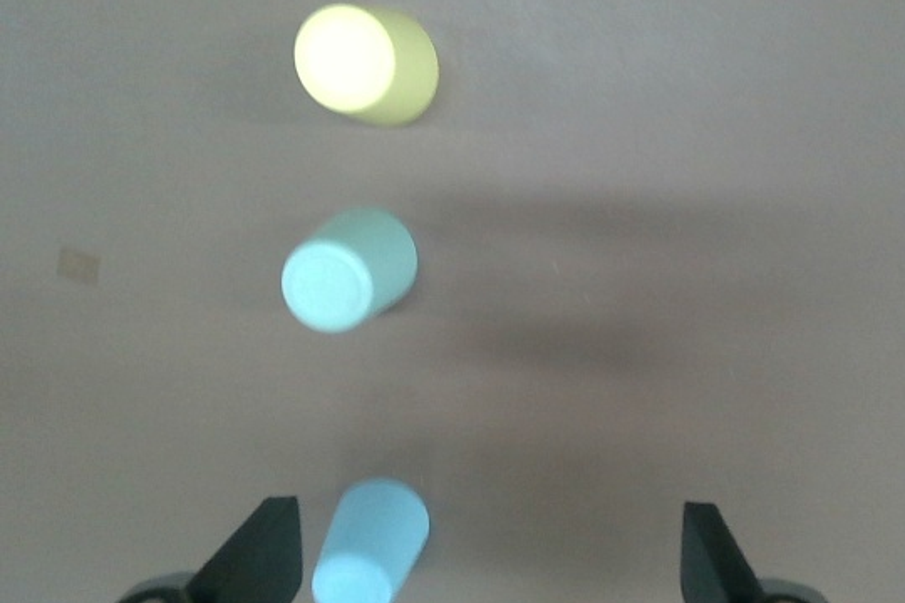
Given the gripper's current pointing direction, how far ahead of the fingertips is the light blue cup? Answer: approximately 27 centimetres
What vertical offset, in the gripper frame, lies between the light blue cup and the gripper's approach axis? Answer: 16 centimetres down
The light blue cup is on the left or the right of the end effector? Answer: left
